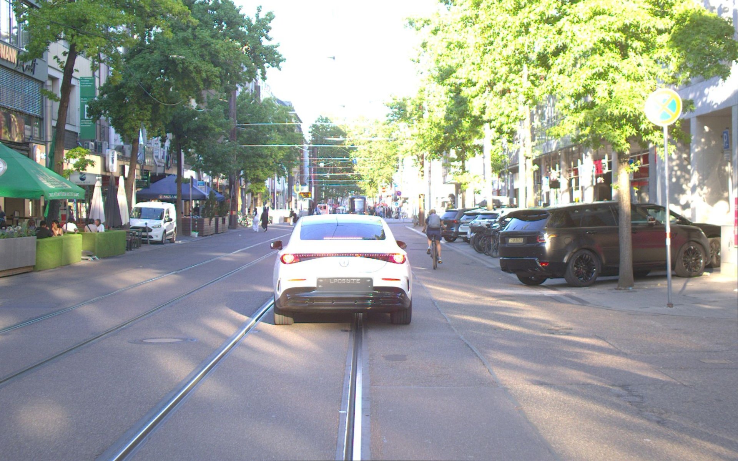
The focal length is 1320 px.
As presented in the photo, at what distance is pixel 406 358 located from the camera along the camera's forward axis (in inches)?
532

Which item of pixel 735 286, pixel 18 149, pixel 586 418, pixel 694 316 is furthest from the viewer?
pixel 18 149

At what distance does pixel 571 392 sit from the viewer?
11.3m

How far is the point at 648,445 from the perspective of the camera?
8839mm

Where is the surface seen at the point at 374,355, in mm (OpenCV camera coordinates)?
(90, 1357, 13914)

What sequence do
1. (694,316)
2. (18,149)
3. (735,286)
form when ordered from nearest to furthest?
(694,316) → (735,286) → (18,149)

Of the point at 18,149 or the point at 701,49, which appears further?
the point at 18,149

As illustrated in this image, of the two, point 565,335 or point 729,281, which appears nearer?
point 565,335

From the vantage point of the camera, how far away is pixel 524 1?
86.0ft

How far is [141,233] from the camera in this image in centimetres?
5522

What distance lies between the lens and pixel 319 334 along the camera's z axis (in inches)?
642

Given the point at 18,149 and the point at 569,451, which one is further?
the point at 18,149

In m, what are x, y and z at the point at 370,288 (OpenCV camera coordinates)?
(0.05, 0.78, 16.46)

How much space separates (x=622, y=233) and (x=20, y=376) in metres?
17.2

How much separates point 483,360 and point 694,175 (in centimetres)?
2614

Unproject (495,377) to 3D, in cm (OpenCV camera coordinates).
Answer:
(119, 140, 1220)

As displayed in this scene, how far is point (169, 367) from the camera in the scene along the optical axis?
12953mm

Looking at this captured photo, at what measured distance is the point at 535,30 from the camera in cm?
2614

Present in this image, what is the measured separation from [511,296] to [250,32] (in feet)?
110

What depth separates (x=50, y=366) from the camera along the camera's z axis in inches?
515

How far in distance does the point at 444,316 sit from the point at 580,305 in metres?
3.99

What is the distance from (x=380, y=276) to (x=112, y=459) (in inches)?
331

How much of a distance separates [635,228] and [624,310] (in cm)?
551
